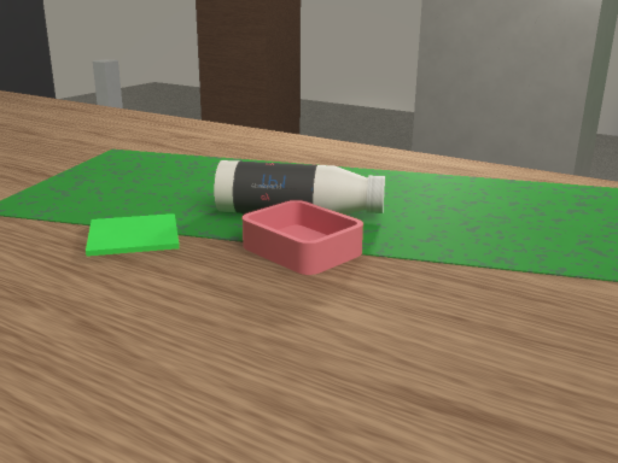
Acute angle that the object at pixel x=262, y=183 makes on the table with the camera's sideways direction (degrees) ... 8°
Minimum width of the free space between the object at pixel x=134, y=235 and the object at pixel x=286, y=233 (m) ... 0.046 m
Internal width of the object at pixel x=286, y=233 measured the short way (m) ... 0.052 m
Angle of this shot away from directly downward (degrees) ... 69°
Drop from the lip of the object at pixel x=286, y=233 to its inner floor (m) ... 0.019 m
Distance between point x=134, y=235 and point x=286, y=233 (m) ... 0.113 m
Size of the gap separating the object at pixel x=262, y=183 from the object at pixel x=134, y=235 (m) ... 0.034 m
